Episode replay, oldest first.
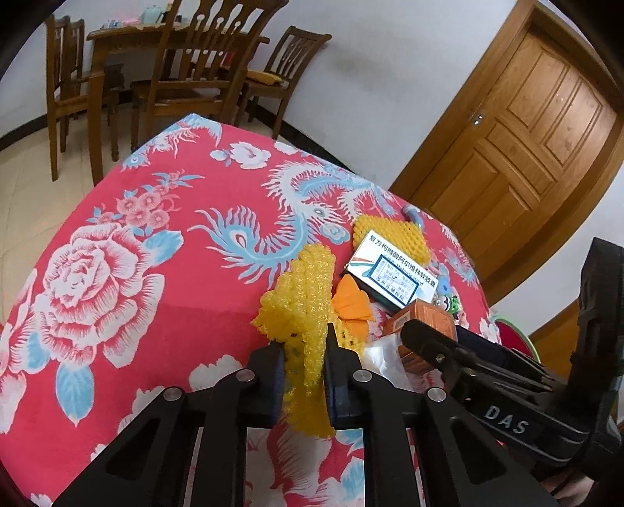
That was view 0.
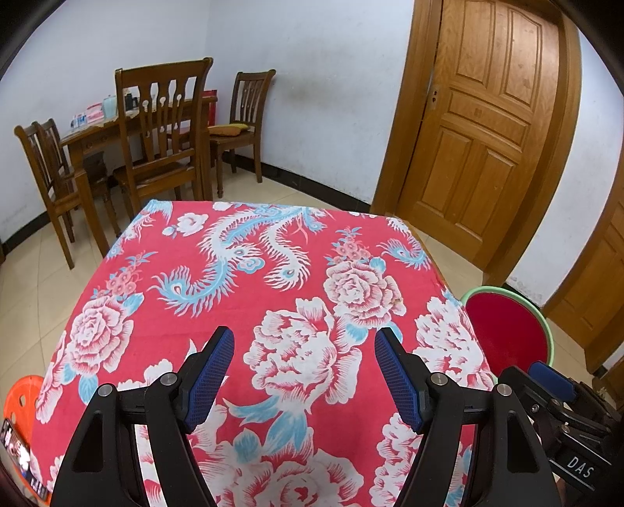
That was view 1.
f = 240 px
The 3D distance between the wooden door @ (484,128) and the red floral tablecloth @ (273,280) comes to 151 cm.
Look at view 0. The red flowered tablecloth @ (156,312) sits 13 cm from the camera.
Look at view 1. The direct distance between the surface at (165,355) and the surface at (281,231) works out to 26 cm.
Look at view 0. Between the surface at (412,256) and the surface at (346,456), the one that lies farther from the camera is the surface at (412,256).
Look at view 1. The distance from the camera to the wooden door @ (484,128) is 95 cm.
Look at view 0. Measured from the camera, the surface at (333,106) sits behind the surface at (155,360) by 124 cm.
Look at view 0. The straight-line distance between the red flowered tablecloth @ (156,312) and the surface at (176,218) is 9 cm.
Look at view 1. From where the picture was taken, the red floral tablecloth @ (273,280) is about 31 cm away.
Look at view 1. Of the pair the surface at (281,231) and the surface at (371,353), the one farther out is the surface at (281,231).
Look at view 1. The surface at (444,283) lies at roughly 35 cm from the camera.
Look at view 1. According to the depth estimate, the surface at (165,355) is 21 cm from the camera.
